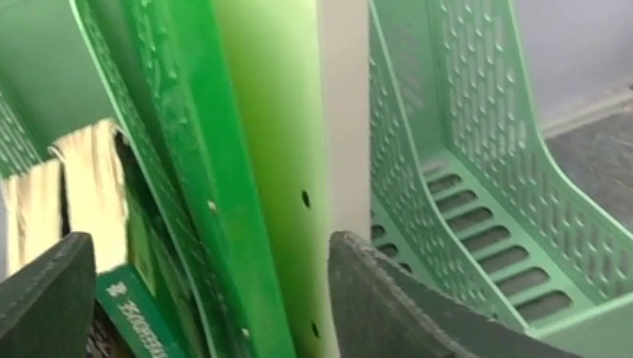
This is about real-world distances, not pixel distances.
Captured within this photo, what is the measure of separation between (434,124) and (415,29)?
9.5cm

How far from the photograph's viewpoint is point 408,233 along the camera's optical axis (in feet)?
1.633

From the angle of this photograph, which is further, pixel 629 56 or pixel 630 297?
pixel 629 56

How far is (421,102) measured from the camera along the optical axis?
550 millimetres

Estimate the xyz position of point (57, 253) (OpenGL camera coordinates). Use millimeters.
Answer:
(-51, -15, -118)

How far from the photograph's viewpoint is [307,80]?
22.7 centimetres

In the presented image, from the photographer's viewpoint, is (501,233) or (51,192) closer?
(51,192)

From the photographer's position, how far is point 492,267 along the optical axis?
0.486m

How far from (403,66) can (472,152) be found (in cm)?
8.9

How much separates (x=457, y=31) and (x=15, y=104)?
322 mm

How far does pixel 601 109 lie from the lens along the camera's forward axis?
0.613 meters

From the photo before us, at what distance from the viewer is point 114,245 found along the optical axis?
0.280 meters

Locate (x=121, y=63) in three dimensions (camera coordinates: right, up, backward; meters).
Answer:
(-0.135, 0.080, -0.419)

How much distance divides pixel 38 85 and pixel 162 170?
107 mm

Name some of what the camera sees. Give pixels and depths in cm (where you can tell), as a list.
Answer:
- glossy translucent green plastic folder [168,105]
- mint-green perforated plastic file rack [505,85]: 43.9 cm

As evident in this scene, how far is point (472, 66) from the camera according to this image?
0.474 m

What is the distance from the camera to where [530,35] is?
0.610 m

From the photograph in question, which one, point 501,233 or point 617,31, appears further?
point 617,31
